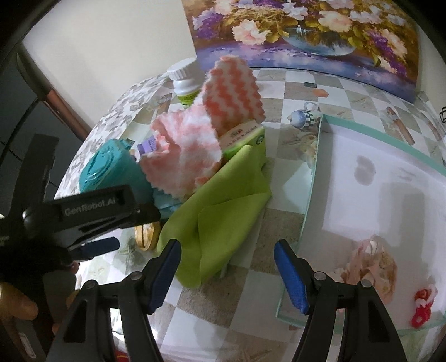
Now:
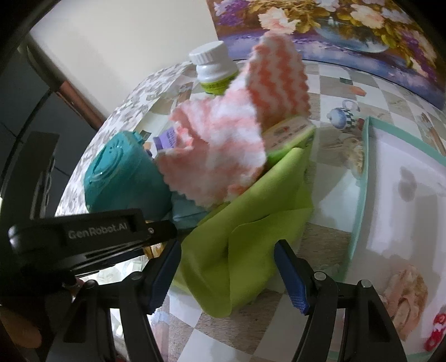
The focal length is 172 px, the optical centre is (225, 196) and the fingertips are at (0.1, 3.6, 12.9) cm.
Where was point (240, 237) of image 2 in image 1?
[206, 217]
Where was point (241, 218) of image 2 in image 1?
[206, 202]
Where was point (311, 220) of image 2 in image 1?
[269, 205]
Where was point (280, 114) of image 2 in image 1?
[237, 120]
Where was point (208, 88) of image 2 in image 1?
[183, 100]
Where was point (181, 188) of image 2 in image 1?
[160, 185]
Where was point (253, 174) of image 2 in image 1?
[213, 167]
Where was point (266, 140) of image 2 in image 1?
[222, 141]
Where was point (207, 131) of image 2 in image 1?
[179, 137]
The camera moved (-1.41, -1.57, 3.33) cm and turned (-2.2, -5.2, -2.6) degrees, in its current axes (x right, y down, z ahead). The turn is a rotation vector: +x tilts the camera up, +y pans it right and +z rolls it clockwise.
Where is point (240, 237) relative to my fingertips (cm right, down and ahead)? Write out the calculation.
Same point in image 1: (206, 217)
Lens distortion: small
Without the rotation = (206, 217) rotated by (2.2, 5.2, 2.6) degrees = (221, 210)
Disparity in y = 210 - 237 = -27 px
Pixels from centre = 210 - 196 = 14 px
Depth = (focal length * move down - pixels from centre * move ahead) / disparity = (172 * (-1.57) - 14 * 3.33) / (-27) = (-270.04 - 46.62) / (-27) = -316.66 / (-27) = 11.7 cm
Right of the camera = (x - centre x) * depth / focal length = (240 - 225) * 11.7 / 172 = 1.0 cm
Down from the camera = (y - centre y) * depth / focal length = (237 - 196) * 11.7 / 172 = 2.8 cm
From the fingertips = (right, down, depth) - fingertips = (1.0, 2.8, 11.7) - (0.1, 3.6, 12.9) = (0.9, -0.8, -1.2) cm
Would the fingertips close on that exact spot? maybe
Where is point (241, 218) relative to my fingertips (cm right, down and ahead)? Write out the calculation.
Same point in image 1: (206, 202)
Lens distortion: small
Without the rotation = (206, 202) rotated by (2.2, 5.2, 2.6) degrees = (222, 195)
Disparity in y = 195 - 218 = -23 px
Pixels from centre = 195 - 196 = -1 px
Depth = (focal length * move down - pixels from centre * move ahead) / disparity = (172 * (-1.57) - (-1) * 3.33) / (-23) = (-270.04 - (-3.33)) / (-23) = -266.71 / (-23) = 11.6 cm
Right of the camera = (x - centre x) * depth / focal length = (241 - 225) * 11.6 / 172 = 1.1 cm
Down from the camera = (y - centre y) * depth / focal length = (218 - 196) * 11.6 / 172 = 1.5 cm
From the fingertips = (right, down, depth) - fingertips = (1.1, 1.5, 11.6) - (0.1, 3.6, 12.9) = (1.0, -2.1, -1.3) cm
Would the fingertips close on that exact spot? no
